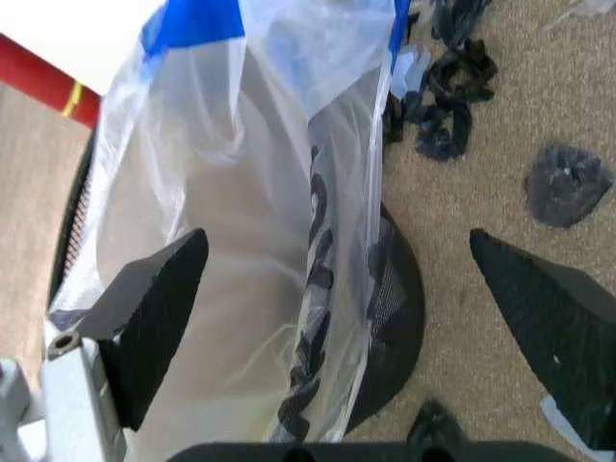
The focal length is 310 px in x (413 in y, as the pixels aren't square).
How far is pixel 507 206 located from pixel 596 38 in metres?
0.138

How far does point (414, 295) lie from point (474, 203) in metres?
0.096

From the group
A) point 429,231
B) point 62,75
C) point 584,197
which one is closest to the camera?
point 584,197

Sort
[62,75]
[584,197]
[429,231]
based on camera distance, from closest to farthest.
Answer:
[584,197]
[429,231]
[62,75]

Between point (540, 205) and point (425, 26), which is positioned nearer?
point (540, 205)

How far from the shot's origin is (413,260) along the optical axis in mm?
349

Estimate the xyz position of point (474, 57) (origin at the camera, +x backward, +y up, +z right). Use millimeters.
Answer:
(-342, 147, 188)

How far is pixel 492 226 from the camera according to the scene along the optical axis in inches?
12.30

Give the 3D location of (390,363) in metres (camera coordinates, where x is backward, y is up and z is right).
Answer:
(-0.337, -0.105, 0.093)

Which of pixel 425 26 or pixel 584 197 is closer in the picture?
pixel 584 197

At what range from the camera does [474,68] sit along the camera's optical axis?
1.115 feet

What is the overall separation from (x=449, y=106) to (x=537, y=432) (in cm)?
25.5

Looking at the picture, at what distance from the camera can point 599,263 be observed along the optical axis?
264mm

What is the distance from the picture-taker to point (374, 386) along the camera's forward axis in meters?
0.340

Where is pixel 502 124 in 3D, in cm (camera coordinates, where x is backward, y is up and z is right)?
(-32.2, 8.6, 20.7)

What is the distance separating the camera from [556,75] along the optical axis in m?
0.302

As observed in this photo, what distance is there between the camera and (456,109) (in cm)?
34.7

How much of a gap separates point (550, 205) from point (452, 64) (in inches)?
6.11

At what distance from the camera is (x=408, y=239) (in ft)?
1.180

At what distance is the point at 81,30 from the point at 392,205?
0.619 metres

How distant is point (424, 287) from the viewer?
341 millimetres

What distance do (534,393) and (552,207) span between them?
0.422ft

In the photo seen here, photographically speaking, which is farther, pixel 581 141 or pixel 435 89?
pixel 435 89
